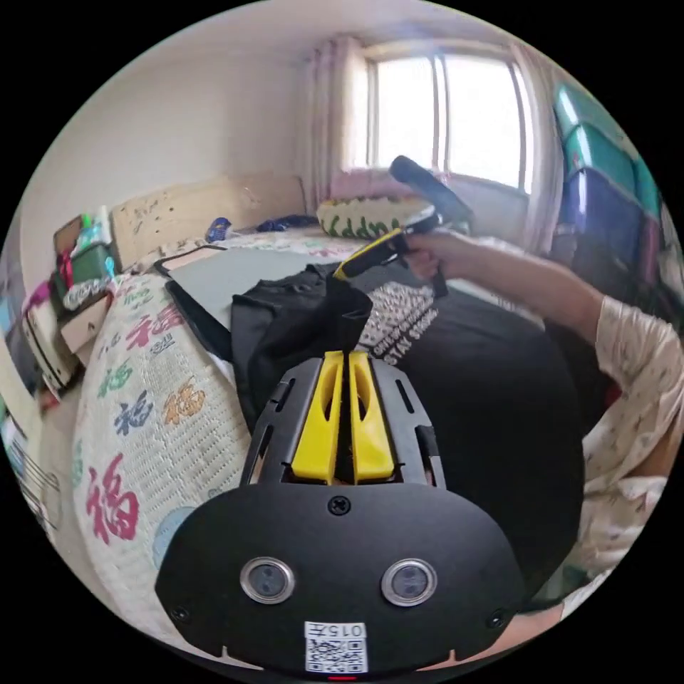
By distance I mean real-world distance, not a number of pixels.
Give an estimate of the distance between the spot at (453, 387) and the spot at (180, 376).
51.0 cm
In terms of distance from the camera, does the spot at (453, 387) exceed the spot at (293, 211)? Answer yes or no.
No
The spot at (410, 281) or the spot at (179, 324), which one's closer?
The spot at (179, 324)
Determine the distance from the spot at (410, 281) to the spot at (271, 228).
210.0 cm
Can you see whether the spot at (180, 376) or the spot at (271, 228) is farther from the camera?
The spot at (271, 228)
What's the distance between the spot at (278, 177) and the spot at (293, 211)?
58.7 cm
In this picture, how far from the camera is the spot at (278, 177)?
210.2 cm
